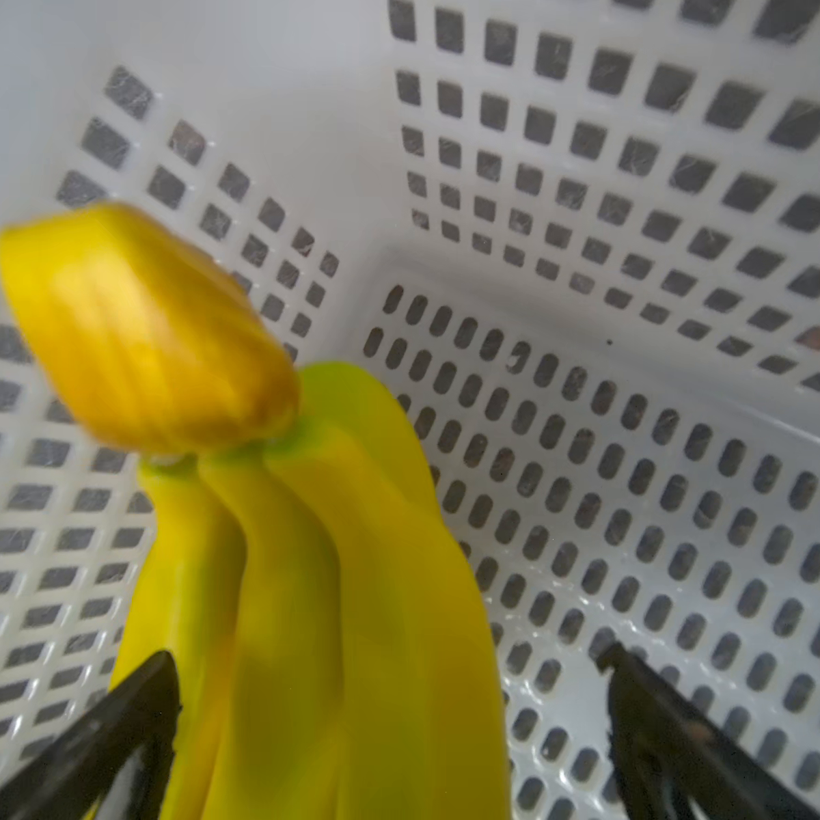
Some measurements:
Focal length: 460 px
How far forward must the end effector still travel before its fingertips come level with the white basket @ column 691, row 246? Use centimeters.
Still 4.0 centimeters.
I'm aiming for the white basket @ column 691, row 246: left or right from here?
I'm going with right.
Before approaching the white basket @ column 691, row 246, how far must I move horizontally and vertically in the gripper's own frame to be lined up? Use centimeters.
It's 6.1 centimeters to the right and 7.3 centimeters up in the gripper's frame.
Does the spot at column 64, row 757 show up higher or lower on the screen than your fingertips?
In the picture, the spot at column 64, row 757 appears lower than the fingertips.
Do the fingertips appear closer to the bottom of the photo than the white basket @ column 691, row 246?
Yes.
